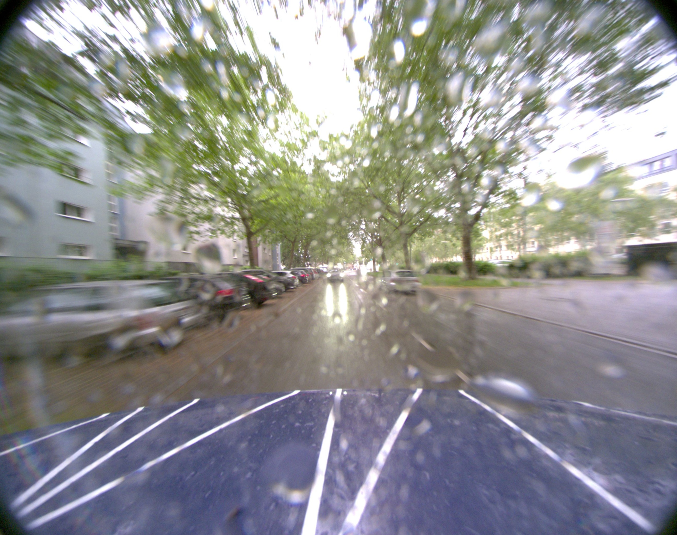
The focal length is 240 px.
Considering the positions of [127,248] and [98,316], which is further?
[127,248]

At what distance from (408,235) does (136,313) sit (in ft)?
97.5

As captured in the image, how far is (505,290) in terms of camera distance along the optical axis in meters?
12.2

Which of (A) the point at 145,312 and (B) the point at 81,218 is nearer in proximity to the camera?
(A) the point at 145,312

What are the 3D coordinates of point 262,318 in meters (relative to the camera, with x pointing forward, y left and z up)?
(8.30, 2.71, -1.68)

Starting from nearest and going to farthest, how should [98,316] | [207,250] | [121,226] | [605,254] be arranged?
[98,316] < [605,254] < [121,226] < [207,250]

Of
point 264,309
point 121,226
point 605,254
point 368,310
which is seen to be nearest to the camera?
point 368,310

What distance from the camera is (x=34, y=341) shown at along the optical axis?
3.91m

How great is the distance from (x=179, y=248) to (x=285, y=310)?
2101cm

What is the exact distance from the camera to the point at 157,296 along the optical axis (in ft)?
15.7

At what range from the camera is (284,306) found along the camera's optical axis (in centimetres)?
1066

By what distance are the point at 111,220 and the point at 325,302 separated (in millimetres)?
19530

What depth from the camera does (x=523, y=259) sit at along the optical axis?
1828cm

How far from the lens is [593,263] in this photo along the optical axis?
48.7 ft

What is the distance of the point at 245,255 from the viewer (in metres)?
42.0

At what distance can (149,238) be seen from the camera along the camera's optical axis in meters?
22.5

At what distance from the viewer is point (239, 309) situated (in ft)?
23.1

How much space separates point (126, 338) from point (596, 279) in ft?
64.3

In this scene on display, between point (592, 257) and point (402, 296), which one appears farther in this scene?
point (592, 257)

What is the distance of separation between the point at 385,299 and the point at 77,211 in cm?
2347

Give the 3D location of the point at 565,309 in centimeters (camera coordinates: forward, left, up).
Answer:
(735, -699, -123)

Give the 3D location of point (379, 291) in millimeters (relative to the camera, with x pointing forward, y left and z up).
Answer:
(14957, -2500, -1374)

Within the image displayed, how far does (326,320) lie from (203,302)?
3512 mm
